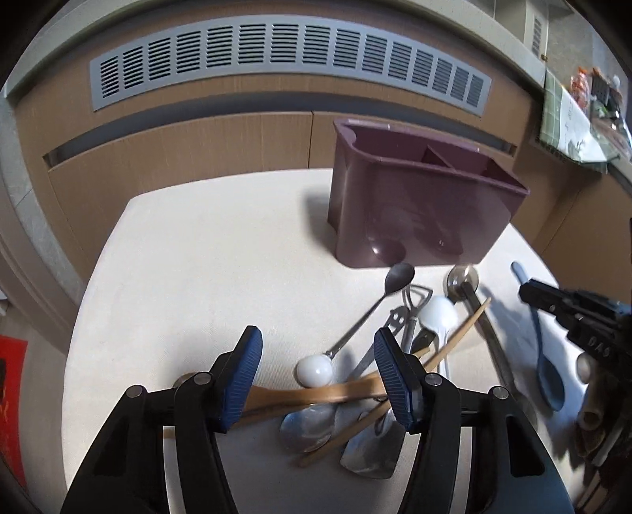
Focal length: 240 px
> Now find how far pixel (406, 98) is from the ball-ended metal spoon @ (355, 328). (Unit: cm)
31.6
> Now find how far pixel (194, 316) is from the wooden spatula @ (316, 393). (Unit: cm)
11.4
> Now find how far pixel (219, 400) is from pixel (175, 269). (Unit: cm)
18.2
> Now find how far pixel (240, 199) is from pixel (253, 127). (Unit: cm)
10.0
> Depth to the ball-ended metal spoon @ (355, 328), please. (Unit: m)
0.187
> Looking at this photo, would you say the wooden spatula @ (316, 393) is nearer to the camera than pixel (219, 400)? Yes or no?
no
